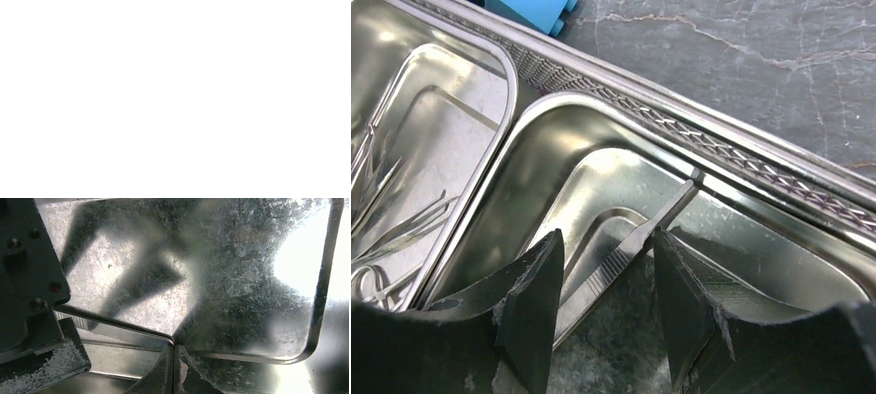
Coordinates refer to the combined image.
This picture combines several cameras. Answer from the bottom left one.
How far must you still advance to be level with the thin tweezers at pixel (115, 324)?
Estimated 2.3 cm.
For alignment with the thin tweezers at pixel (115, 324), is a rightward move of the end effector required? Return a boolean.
False
